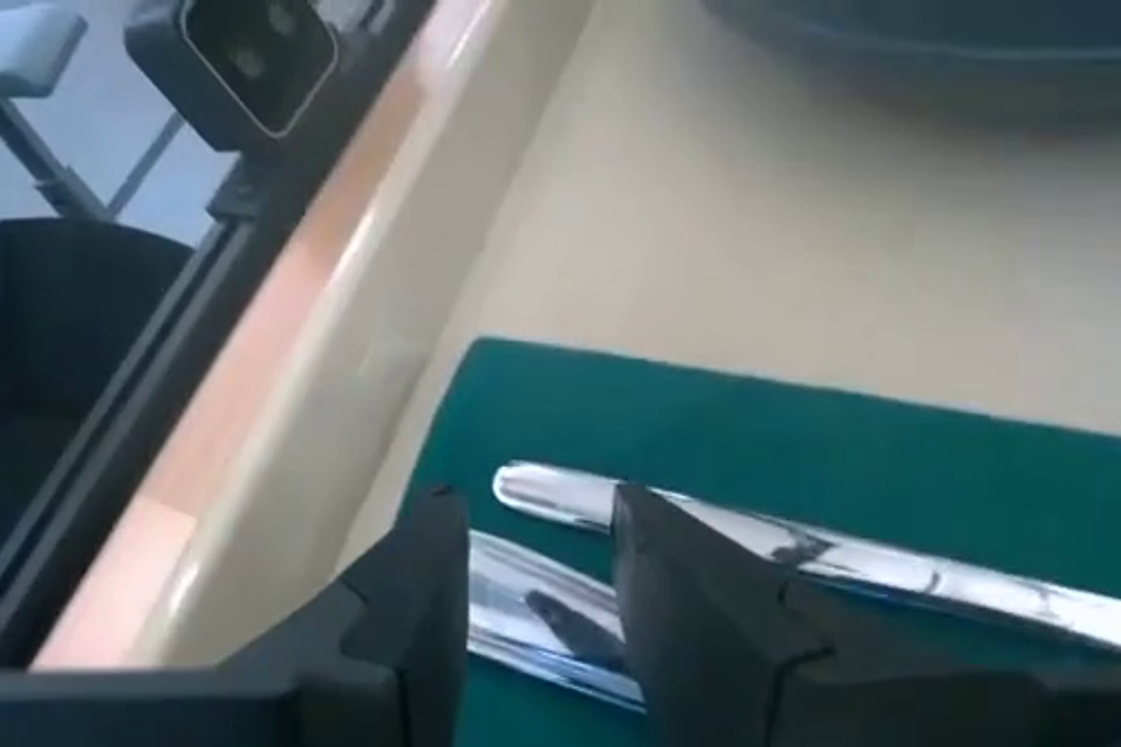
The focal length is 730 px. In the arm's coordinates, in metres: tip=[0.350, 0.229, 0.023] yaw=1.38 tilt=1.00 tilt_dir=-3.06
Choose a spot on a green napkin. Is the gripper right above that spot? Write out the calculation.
Green napkin: pixel (1050, 503)
Spot straight below the gripper: (594, 583)
Offset right in the image ≈ 0.071 m
Offset up in the image ≈ 0.002 m
Image right, in the arm's axes = (cos(yaw), sin(yaw)) = (cos(1.38), sin(1.38)) = (0.190, 0.982)
Image up, in the arm's axes = (-sin(yaw), cos(yaw)) = (-0.982, 0.190)
Move = offset right * image right + offset up * image up = 0.071 * (0.190, 0.982) + 0.002 * (-0.982, 0.190) = (0.012, 0.070) m
Target = tip + move = (0.350, 0.229) + (0.012, 0.070) = (0.362, 0.299) m
Distance to move = sqrt(0.012^2 + 0.070^2) = 0.071 m
Lined up (within 0.02 m)? 0.071 >= 0.02, so no
